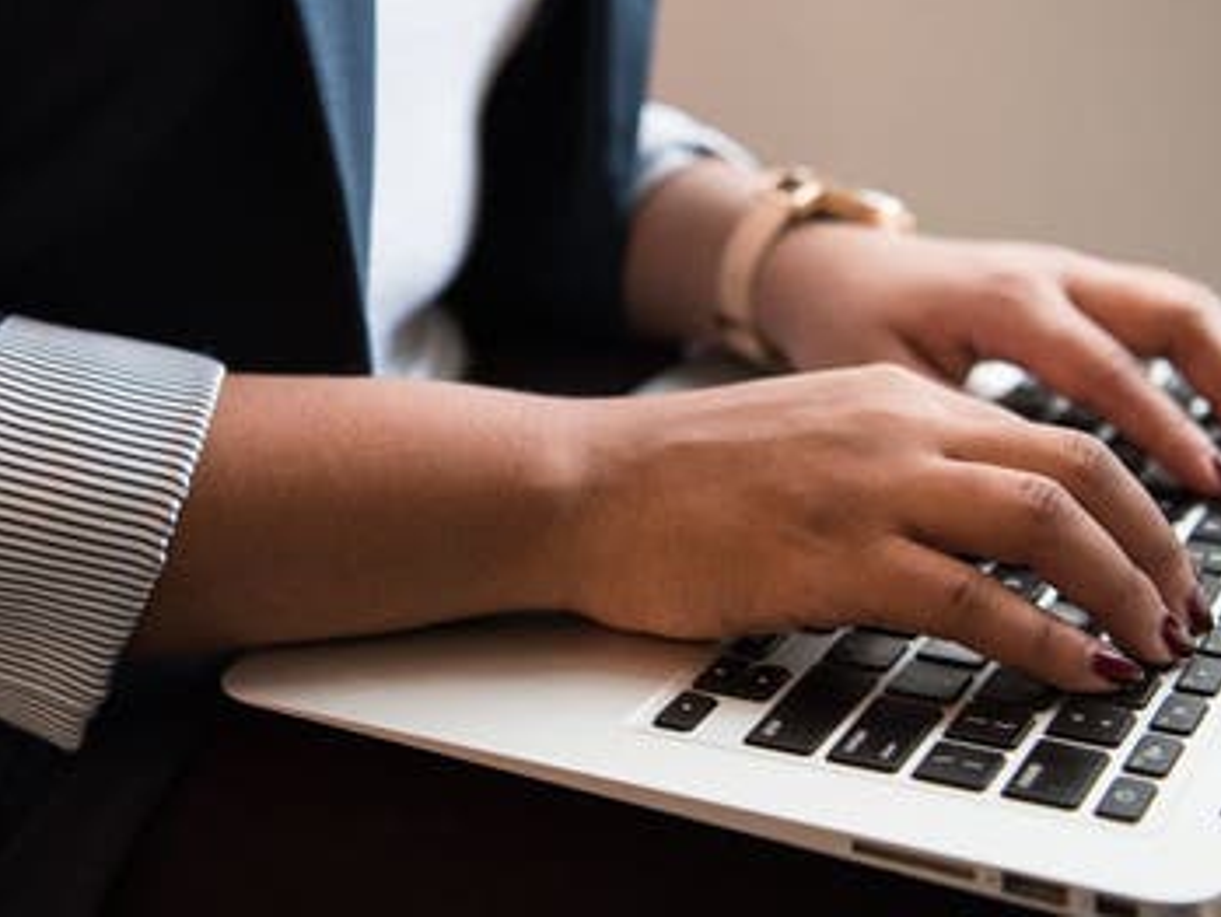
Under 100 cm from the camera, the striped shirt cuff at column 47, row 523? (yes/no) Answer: Yes
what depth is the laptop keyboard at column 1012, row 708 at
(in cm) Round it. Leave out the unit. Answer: 78
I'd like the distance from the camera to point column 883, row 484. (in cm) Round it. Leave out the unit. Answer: 81
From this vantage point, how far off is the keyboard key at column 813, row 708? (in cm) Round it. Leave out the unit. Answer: 78
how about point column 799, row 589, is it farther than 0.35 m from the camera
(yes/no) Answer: Yes
